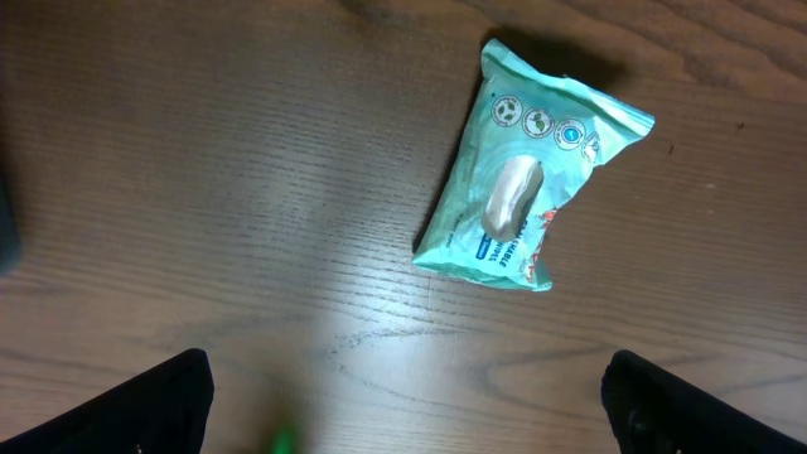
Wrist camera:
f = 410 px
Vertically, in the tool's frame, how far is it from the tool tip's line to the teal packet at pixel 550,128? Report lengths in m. 0.032 meters up
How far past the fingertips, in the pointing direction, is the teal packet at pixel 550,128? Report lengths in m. 0.115 meters
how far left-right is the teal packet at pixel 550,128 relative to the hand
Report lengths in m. 0.065 meters right
